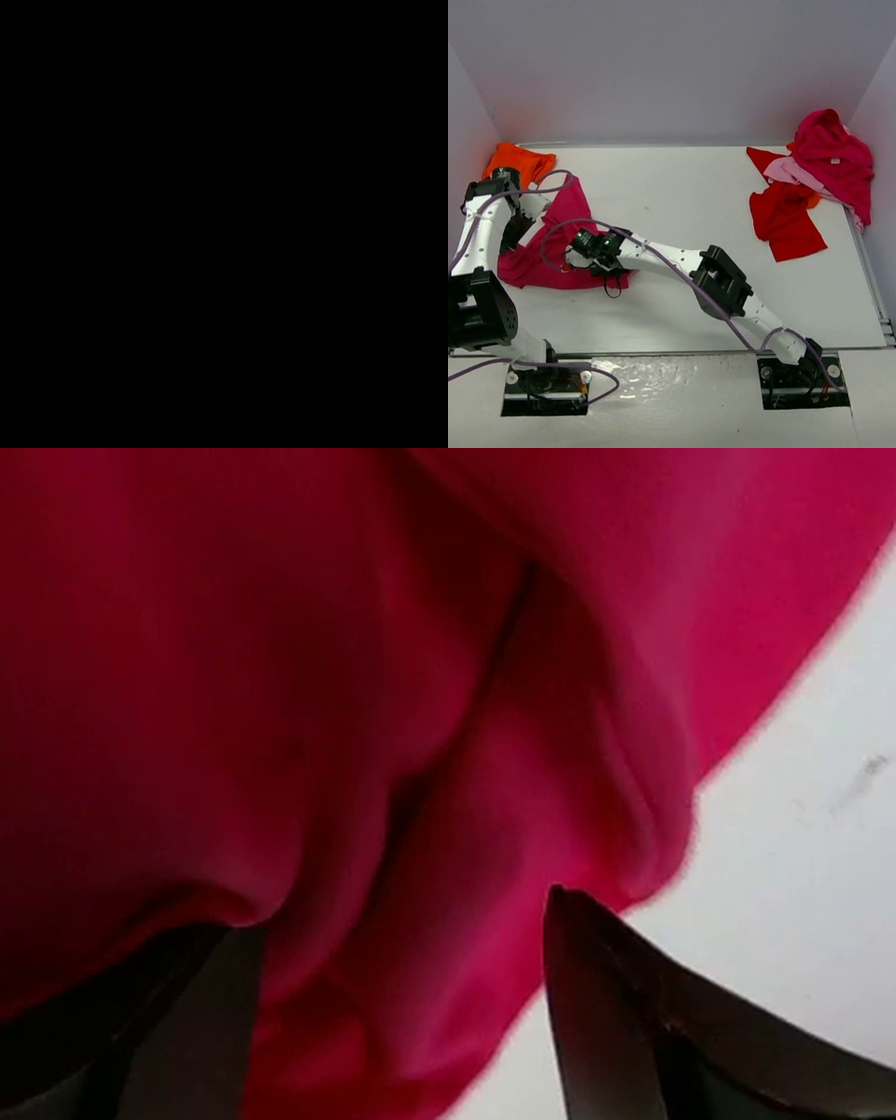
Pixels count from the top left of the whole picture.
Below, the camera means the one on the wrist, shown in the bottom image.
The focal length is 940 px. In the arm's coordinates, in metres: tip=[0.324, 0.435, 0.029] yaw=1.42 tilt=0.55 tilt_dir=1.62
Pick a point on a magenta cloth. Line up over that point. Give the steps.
Magenta cloth: at (123, 561)
Spot straight below the gripper: (397, 902)
Gap right in the image: about -0.027 m
Gap up in the image: about 0.066 m
Image right, in the arm's axes = (cos(yaw), sin(yaw)) = (cos(1.42), sin(1.42)) = (0.150, 0.989)
Image up, in the arm's axes = (-sin(yaw), cos(yaw)) = (-0.989, 0.150)
Move = gap right * image right + gap up * image up = -0.027 * (0.150, 0.989) + 0.066 * (-0.989, 0.150) = (-0.069, -0.017) m
Target = tip + move = (0.324, 0.435) + (-0.069, -0.017) = (0.255, 0.418) m
Length of the move = sqrt((-0.069)^2 + (-0.017)^2) = 0.071 m
Lined up before the move (within 0.02 m)? 0.071 >= 0.02, so no
